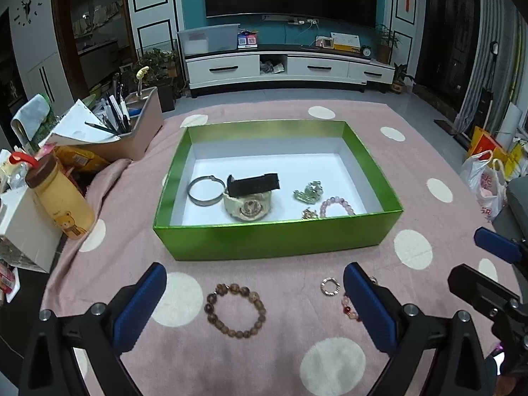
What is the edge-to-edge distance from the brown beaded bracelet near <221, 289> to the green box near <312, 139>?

3.1 cm

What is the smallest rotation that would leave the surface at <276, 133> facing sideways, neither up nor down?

2°

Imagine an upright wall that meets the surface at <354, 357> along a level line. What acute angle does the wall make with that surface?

90°

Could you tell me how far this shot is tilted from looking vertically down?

42°

